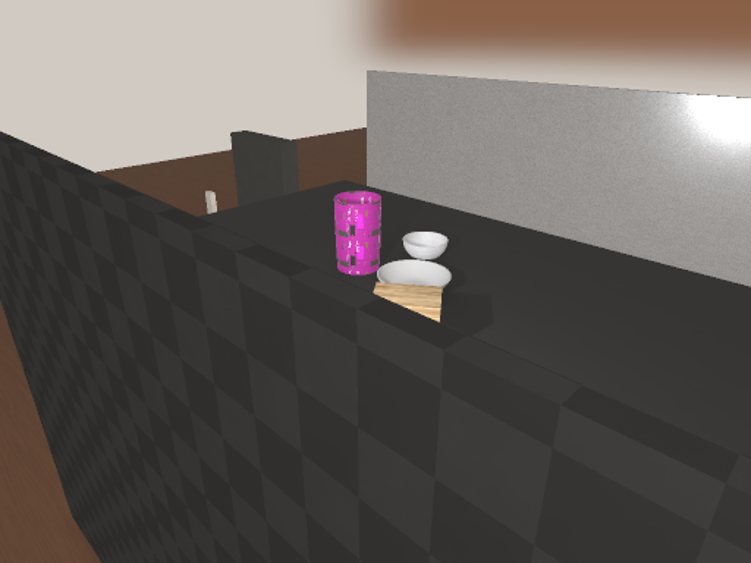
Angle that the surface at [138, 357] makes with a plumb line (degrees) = 0
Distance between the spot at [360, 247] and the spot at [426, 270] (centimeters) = 13.8
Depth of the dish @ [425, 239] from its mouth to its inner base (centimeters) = 3.2
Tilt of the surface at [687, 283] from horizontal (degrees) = 0
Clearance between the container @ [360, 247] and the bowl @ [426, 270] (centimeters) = 3.8
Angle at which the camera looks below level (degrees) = 25
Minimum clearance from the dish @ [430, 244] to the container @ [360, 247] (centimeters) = 6.8
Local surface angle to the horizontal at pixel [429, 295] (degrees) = 0
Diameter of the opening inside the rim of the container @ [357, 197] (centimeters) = 9.0
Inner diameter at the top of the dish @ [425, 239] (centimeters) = 9.3
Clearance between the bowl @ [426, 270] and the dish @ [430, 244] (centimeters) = 6.7
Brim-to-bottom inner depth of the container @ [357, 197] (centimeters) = 14.1
